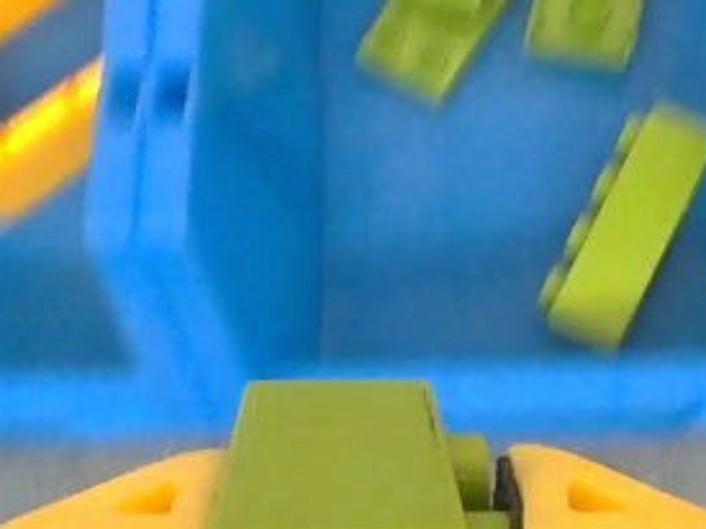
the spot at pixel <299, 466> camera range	8.1 cm
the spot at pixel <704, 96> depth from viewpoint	29.5 cm
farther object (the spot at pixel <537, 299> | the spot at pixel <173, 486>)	the spot at pixel <537, 299>
